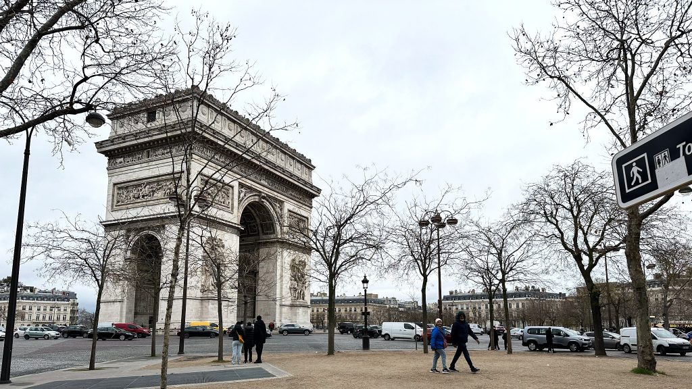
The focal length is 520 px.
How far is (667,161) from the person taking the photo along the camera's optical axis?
9.17ft

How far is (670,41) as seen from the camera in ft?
43.0

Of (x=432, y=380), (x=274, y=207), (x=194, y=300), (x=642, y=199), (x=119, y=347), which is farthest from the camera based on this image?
(x=274, y=207)

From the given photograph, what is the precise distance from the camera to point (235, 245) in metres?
44.7

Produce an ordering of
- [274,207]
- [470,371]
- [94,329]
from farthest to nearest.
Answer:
[274,207]
[94,329]
[470,371]

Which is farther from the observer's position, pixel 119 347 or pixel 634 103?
pixel 119 347

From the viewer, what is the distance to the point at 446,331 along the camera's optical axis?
40.2 metres

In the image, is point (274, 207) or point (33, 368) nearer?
point (33, 368)

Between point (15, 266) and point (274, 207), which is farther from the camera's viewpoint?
point (274, 207)

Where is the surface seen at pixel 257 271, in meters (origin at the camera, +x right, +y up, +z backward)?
(-6.99, -6.09, -41.12)

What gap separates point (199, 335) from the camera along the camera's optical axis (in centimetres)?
4025

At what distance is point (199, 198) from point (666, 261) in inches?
745

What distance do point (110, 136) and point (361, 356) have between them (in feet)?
111

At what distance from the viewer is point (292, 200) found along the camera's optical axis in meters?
55.1

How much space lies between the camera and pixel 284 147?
5569 cm

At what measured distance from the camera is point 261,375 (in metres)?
13.8

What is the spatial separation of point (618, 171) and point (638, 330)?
525 inches

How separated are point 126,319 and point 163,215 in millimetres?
11324

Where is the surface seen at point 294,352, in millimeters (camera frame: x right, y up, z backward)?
(-2586, -7927, -26141)

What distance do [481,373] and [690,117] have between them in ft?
41.9

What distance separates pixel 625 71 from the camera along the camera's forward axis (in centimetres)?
1461

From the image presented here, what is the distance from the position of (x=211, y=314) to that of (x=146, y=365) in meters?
22.6

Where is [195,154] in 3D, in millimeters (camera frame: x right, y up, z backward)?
(-11392, 2995, -39594)
